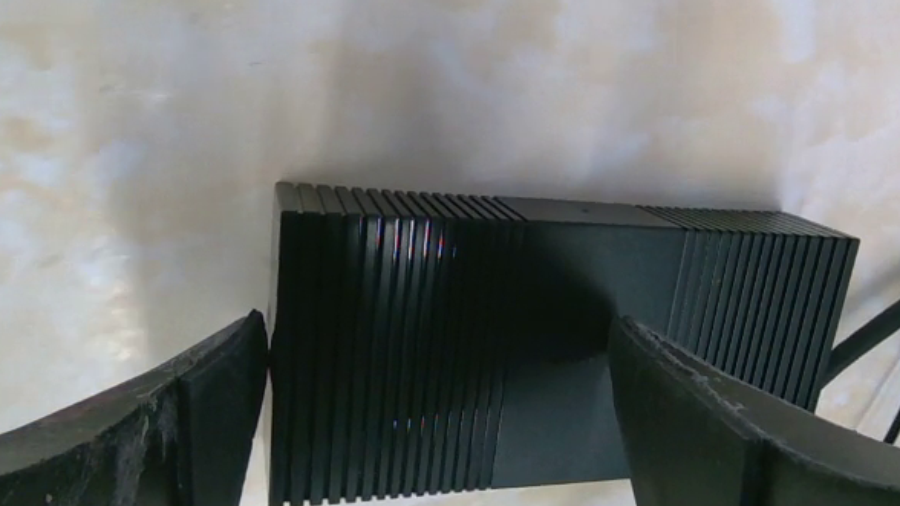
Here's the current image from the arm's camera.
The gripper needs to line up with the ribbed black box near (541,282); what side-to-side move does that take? 23 mm right.
